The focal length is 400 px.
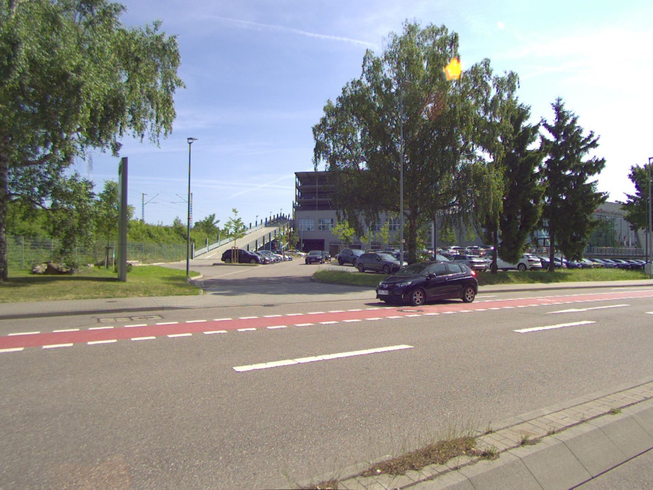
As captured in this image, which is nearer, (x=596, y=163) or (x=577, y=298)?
(x=577, y=298)

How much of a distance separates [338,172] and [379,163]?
3.42m

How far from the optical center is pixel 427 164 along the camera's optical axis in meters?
22.0

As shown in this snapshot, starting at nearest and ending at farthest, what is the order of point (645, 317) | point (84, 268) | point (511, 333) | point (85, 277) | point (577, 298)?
point (511, 333)
point (645, 317)
point (577, 298)
point (85, 277)
point (84, 268)

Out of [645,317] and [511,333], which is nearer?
[511,333]

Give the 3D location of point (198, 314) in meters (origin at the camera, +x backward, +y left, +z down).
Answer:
(-10.79, 3.49, 1.81)

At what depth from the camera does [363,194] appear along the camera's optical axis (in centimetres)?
2442

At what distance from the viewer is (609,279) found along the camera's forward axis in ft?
97.8

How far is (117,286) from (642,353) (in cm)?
1571

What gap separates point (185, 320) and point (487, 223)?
73.9ft

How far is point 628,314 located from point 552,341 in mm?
5414

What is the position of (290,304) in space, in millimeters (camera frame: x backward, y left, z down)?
(-13273, 1216, 1899)

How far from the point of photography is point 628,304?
1339cm

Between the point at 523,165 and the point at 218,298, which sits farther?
the point at 523,165

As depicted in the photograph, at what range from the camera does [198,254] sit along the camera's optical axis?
174 ft

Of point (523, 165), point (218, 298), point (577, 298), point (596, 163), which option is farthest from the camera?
point (596, 163)

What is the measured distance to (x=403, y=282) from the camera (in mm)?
14483

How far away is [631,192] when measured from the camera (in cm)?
5340

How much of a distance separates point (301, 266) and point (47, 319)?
26053 millimetres

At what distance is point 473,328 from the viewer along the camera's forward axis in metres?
8.57

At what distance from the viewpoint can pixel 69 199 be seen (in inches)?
632

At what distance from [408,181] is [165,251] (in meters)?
39.7

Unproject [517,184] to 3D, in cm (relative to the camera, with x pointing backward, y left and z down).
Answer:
(-2679, -1241, -380)
